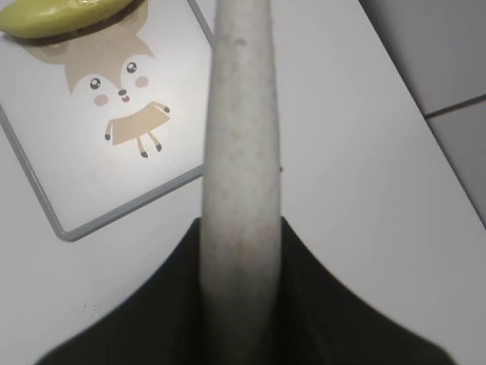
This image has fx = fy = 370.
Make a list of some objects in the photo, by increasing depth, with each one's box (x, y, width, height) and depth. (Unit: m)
- green banana: [0, 0, 133, 39]; 0.340 m
- white cutting board: [0, 0, 210, 240]; 0.373 m

